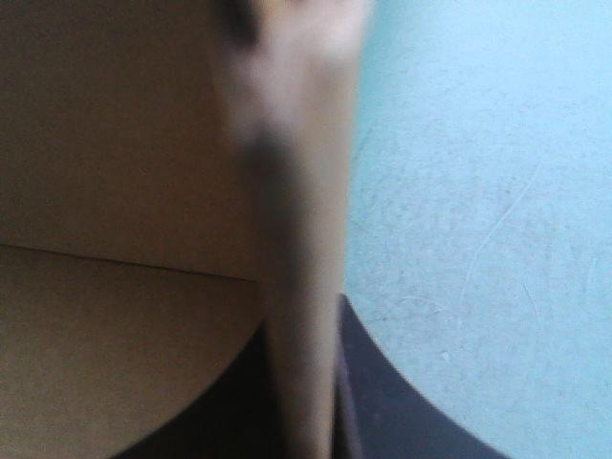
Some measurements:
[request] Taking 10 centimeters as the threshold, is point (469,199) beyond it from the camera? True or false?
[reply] True.
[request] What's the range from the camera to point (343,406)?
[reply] 7.3 centimeters.
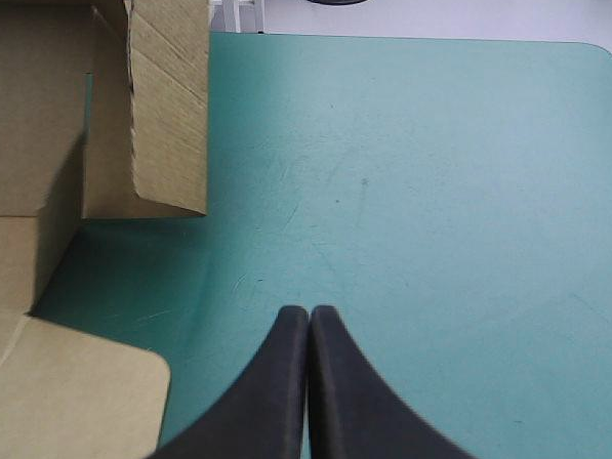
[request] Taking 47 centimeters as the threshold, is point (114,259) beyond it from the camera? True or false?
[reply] False.
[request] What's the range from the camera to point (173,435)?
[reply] 27.5 centimeters.
